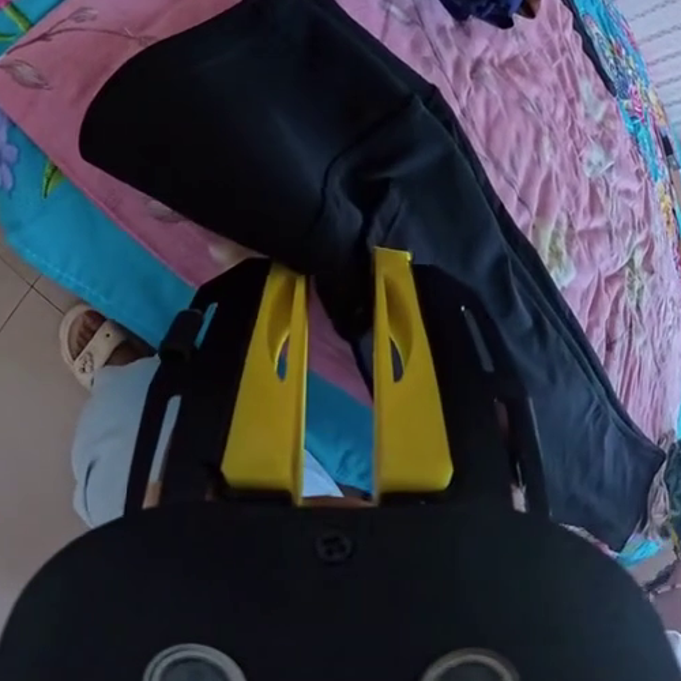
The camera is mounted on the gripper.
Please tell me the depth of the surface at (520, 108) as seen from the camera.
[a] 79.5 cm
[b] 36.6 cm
b
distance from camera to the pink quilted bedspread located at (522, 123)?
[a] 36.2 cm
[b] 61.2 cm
a
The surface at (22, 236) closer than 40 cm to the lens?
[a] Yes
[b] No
a
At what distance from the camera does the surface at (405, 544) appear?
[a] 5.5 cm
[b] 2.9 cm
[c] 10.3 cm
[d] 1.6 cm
a
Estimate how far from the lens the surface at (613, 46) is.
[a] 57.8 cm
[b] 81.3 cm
b
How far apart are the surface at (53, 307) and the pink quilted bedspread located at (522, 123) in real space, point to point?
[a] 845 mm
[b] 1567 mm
a
